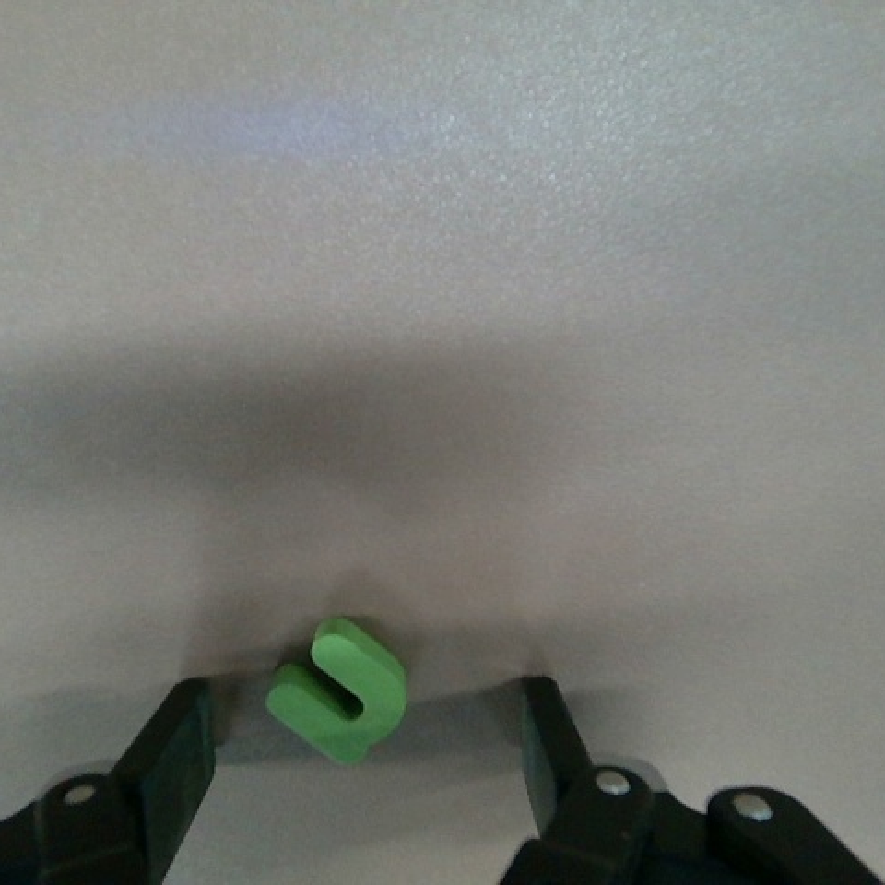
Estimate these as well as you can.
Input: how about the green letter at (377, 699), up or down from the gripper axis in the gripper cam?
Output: up
